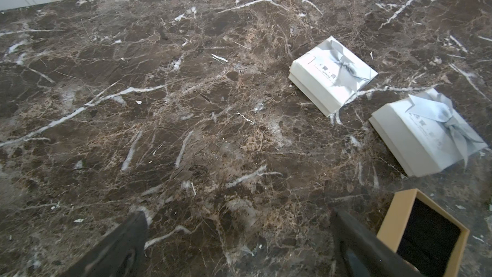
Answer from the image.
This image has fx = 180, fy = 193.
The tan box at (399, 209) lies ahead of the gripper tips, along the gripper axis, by 5.8 centimetres.
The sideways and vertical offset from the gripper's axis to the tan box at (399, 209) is 15.5 centimetres to the right and 6.8 centimetres down.
